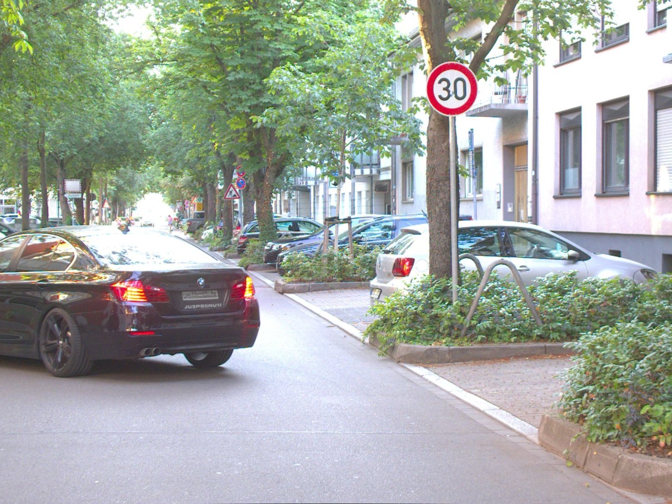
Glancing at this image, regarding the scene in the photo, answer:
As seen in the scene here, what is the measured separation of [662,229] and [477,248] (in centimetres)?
921

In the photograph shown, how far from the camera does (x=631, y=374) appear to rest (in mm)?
8569

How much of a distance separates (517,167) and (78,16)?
40.3ft

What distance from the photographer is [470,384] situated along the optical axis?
13.4 meters

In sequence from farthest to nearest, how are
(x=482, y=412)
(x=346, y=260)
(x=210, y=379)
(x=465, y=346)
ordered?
(x=346, y=260) > (x=465, y=346) > (x=210, y=379) > (x=482, y=412)

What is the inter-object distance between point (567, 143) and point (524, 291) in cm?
1579

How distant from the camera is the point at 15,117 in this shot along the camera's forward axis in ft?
145

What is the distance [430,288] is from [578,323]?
1.73m

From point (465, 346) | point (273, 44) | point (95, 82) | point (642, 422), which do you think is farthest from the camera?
point (95, 82)

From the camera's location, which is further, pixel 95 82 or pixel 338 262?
pixel 95 82

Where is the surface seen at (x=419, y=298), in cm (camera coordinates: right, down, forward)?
(95, 52, 1635)

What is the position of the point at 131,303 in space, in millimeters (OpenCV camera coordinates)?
(-1835, 455, 12887)

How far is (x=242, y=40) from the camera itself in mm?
41250

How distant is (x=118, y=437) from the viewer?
9821 millimetres

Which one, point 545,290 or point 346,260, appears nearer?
point 545,290

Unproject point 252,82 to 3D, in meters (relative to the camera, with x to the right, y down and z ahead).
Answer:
(-2.35, -4.74, 40.46)

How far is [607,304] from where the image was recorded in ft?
52.4

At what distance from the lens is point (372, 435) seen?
10.2 meters

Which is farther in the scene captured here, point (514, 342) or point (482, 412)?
point (514, 342)

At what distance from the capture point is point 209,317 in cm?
1324

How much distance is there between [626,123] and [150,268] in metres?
18.6

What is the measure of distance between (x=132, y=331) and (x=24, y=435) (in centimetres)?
315

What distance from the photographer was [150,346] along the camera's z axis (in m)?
12.9
